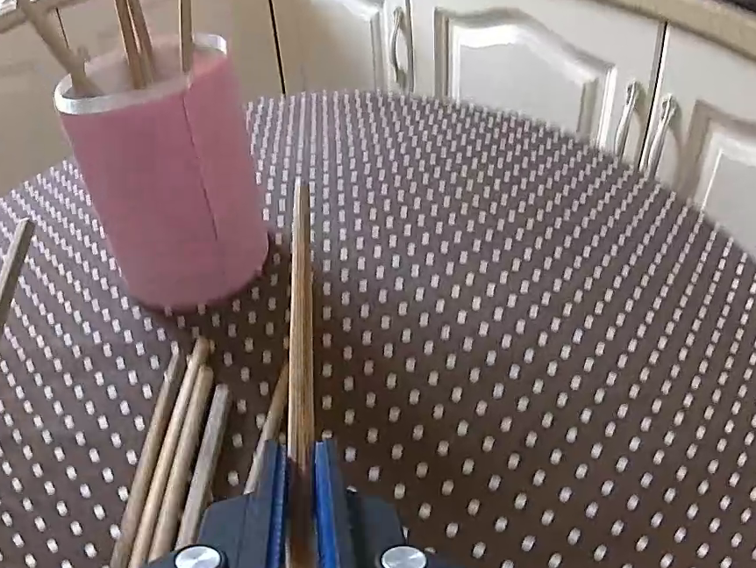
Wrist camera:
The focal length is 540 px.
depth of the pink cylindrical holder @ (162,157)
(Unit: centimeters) 20.8 centimeters.
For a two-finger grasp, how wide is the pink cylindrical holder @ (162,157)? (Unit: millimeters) 75 millimeters.
